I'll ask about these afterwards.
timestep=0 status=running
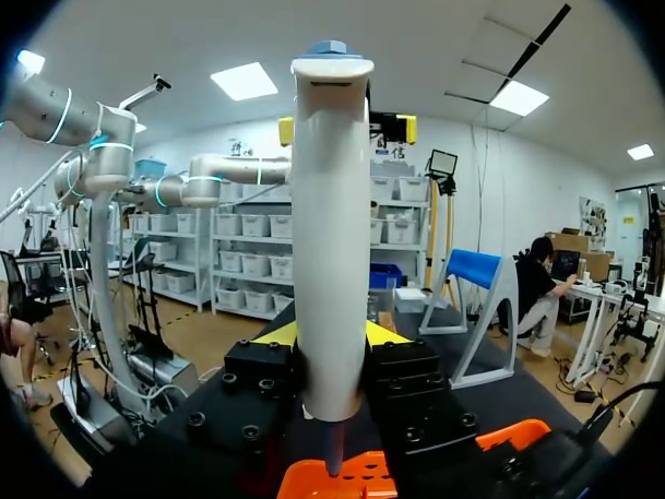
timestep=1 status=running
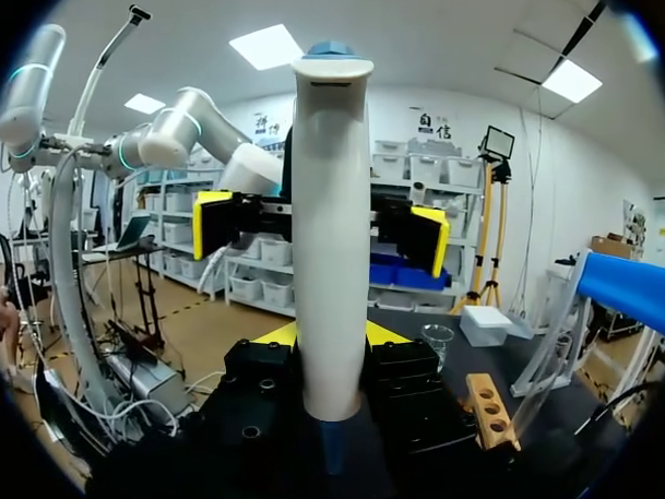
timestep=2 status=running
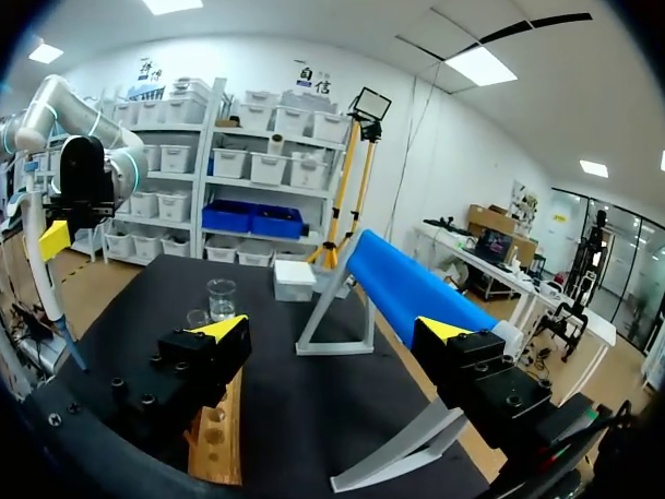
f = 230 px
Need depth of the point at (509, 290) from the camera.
2.67 metres

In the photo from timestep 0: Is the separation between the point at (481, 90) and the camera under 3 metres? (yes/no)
yes

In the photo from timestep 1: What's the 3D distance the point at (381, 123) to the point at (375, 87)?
0.50 metres

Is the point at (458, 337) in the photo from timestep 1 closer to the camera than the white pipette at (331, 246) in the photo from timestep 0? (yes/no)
no

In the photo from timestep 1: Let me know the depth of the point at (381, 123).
2.17 metres

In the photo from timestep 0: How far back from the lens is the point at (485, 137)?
2.36 metres

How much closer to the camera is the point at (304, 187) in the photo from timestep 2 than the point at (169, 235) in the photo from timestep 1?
0.71 metres

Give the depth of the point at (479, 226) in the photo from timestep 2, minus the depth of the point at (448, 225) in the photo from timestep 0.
0.64 metres

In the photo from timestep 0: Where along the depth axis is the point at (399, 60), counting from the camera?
1.48 metres

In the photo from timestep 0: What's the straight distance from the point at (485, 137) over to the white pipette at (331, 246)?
3.45 metres

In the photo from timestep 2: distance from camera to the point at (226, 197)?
2.19 metres

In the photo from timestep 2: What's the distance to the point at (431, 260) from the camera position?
2.85 metres

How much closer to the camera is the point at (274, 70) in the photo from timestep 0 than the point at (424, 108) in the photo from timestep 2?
0.55 metres

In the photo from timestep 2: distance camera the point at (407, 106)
2.23 metres

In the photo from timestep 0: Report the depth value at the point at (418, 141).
2.51 metres

